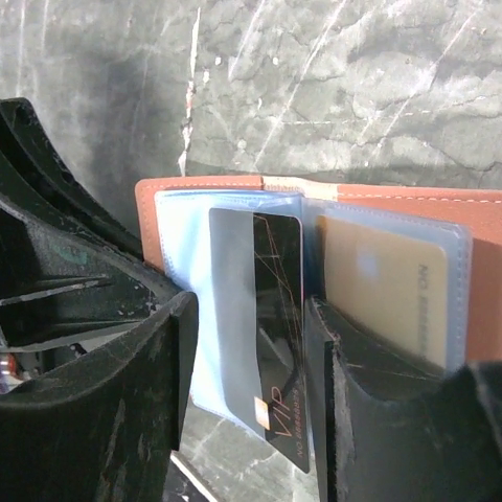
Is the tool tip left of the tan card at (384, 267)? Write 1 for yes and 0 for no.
1

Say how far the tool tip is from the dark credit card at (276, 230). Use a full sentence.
From the end effector fingertips to the dark credit card at (276, 230) it is 2.6cm.

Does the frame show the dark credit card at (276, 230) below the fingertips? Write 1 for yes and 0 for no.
0.

